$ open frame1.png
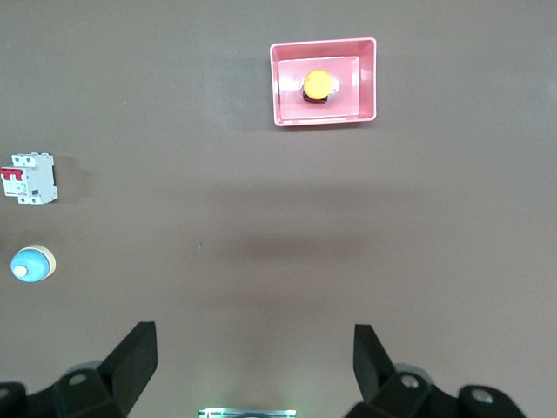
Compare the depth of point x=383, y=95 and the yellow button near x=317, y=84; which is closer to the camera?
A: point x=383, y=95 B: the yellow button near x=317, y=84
B: the yellow button near x=317, y=84

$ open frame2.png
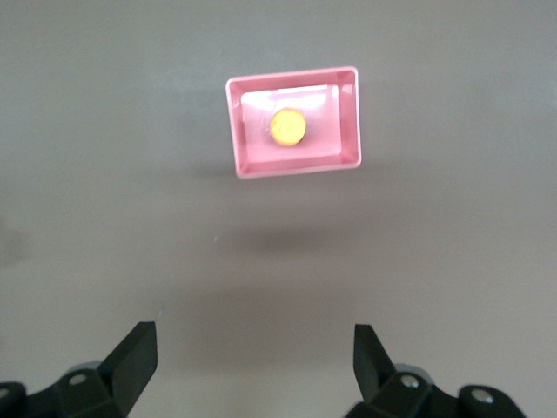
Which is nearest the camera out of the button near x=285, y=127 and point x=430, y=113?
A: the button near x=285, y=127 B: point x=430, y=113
A: the button near x=285, y=127

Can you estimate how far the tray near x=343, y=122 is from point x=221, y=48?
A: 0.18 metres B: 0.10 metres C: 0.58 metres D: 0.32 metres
A: 0.18 metres

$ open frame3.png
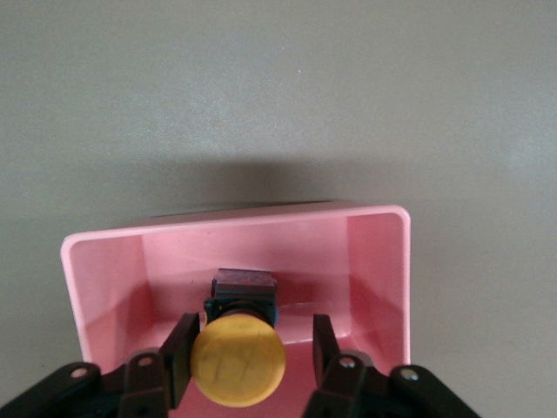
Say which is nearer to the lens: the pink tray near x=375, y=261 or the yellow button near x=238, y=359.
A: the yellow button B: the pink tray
A: the yellow button

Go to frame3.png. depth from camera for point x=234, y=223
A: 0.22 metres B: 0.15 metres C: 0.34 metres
B: 0.15 metres

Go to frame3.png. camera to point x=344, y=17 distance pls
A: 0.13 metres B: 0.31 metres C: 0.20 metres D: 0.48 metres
C: 0.20 metres

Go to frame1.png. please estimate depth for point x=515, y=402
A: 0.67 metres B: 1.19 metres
A: 0.67 metres

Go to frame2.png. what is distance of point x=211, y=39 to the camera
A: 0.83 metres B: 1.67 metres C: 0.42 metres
C: 0.42 metres

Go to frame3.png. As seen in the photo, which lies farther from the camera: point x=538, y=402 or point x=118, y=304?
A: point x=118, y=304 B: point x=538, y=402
B: point x=538, y=402

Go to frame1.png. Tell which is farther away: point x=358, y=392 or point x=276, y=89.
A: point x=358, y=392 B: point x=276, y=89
A: point x=358, y=392

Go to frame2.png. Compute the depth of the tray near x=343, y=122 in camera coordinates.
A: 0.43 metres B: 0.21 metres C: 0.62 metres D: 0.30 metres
A: 0.43 metres

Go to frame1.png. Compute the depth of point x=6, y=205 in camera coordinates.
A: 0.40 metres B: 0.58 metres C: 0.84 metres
B: 0.58 metres

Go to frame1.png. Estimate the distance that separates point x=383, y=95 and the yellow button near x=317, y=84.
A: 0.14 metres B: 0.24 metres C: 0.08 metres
A: 0.14 metres

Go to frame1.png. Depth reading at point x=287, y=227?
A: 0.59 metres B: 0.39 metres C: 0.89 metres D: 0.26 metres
A: 0.59 metres

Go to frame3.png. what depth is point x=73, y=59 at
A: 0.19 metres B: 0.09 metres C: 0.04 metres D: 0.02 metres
A: 0.19 metres

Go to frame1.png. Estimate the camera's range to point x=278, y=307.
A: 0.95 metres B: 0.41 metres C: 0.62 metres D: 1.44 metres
C: 0.62 metres

